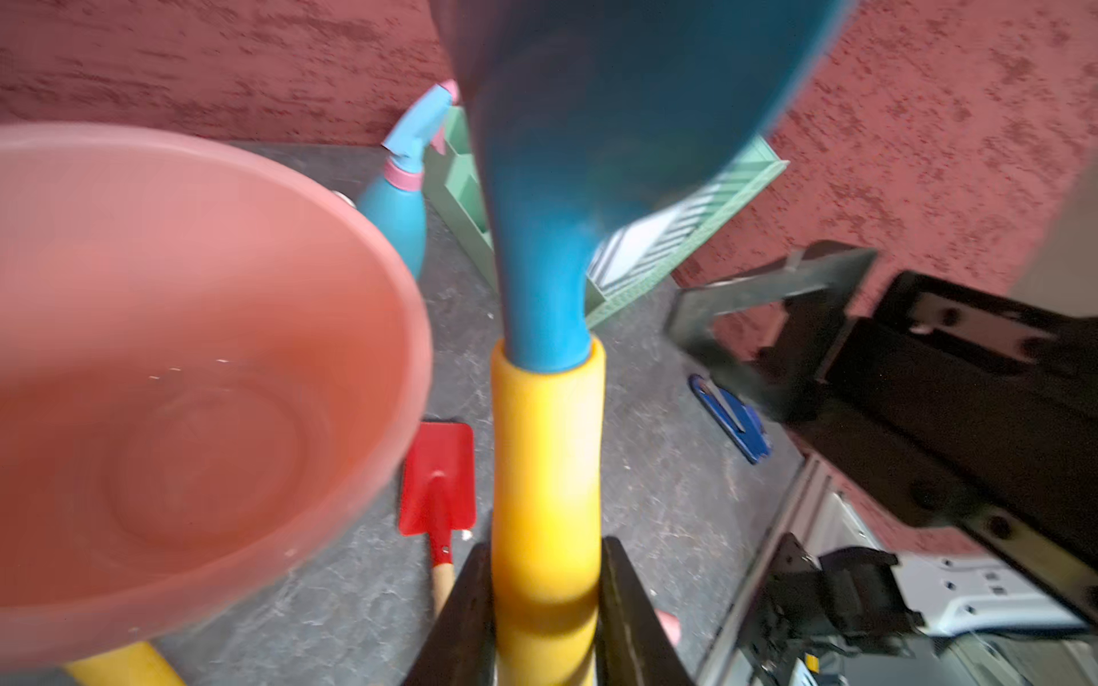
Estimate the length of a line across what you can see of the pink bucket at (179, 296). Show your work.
True size ≈ 21.1 cm
Opposite edges: (215, 142), (215, 611)
Apparent size = 611 - 142 = 469 px
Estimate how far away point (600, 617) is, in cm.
7.1
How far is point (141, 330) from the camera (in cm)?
24.9
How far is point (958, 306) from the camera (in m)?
0.127
